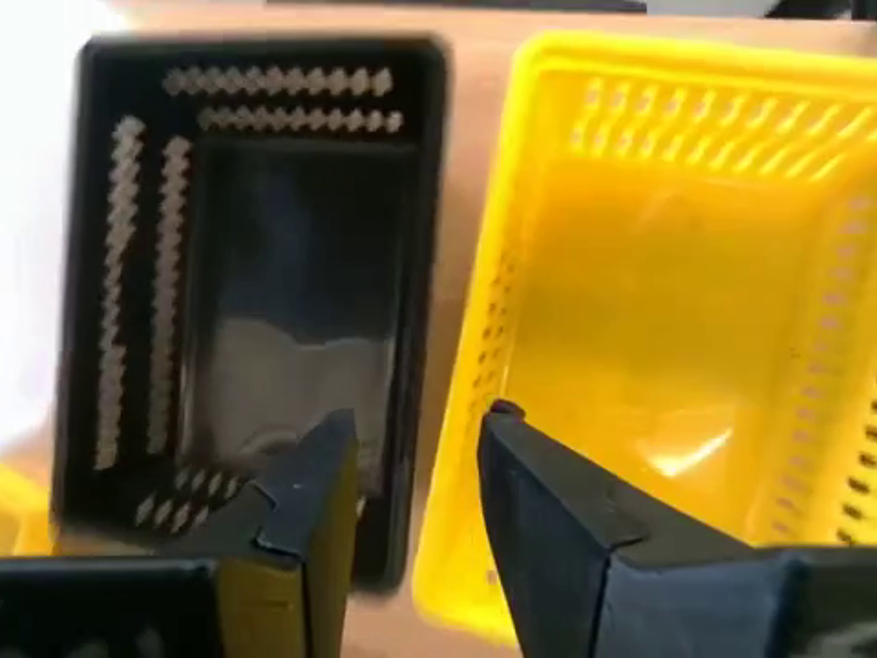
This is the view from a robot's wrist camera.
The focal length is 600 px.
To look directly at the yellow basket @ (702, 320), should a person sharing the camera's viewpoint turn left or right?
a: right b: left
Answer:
a
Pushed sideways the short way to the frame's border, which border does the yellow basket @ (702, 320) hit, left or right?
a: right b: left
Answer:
a
